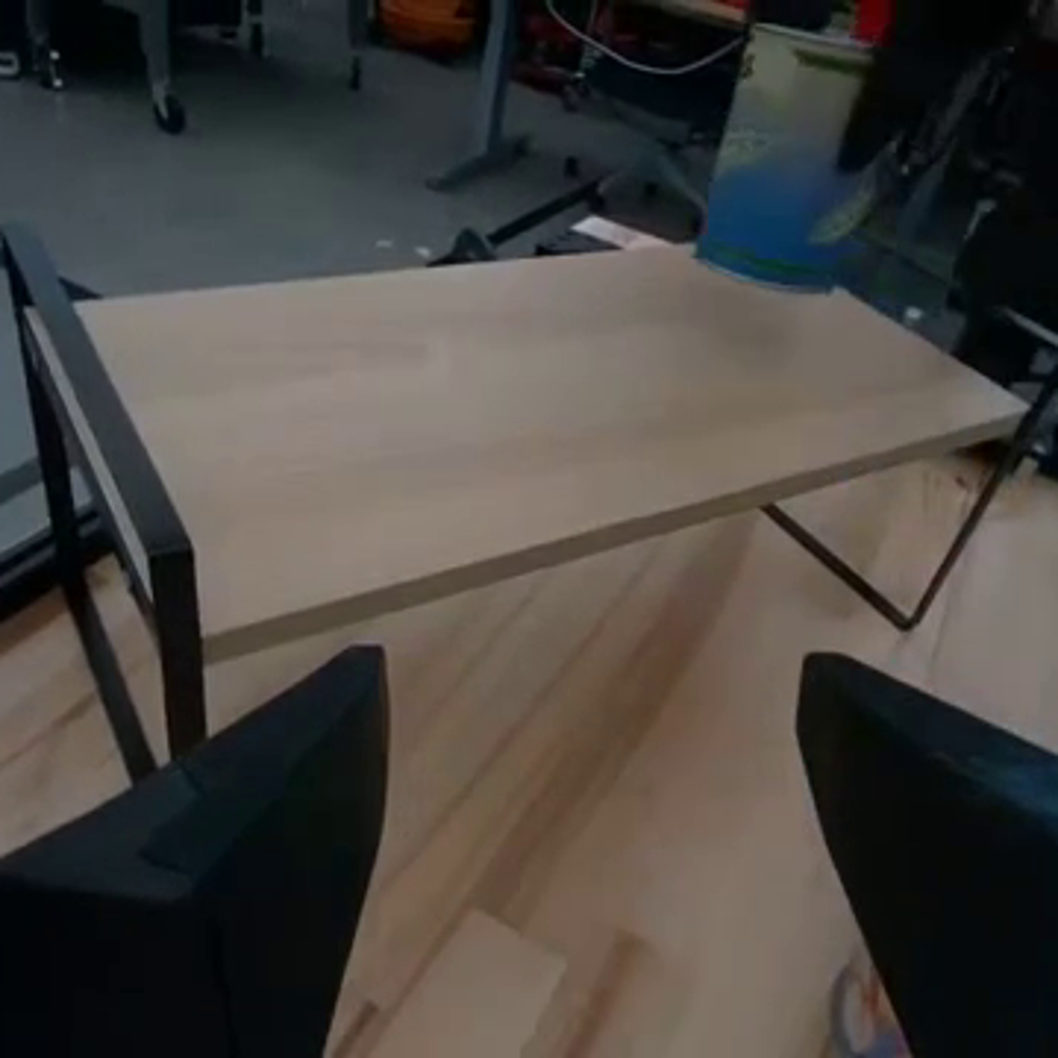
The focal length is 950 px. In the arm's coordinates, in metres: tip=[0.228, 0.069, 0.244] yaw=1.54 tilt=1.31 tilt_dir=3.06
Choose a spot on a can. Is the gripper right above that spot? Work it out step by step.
Can: at (786, 216)
Going straight down, the gripper lands: below the image
Gap right in the image ~ 0.103 m
Gap up in the image ~ 0.326 m
Image right, in the arm's axes = (cos(yaw), sin(yaw)) = (cos(1.54), sin(1.54)) = (0.031, 1.000)
Image up, in the arm's axes = (-sin(yaw), cos(yaw)) = (-1.000, 0.031)
Move = gap right * image right + gap up * image up = 0.103 * (0.031, 1.000) + 0.326 * (-1.000, 0.031) = (-0.323, 0.113) m
Target = tip + move = (0.228, 0.069) + (-0.323, 0.113) = (-0.095, 0.182) m
Distance to move = sqrt((-0.323)**2 + 0.113**2) = 0.342 m
Lined up (within 0.02 m)? 0.342 >= 0.02, so no
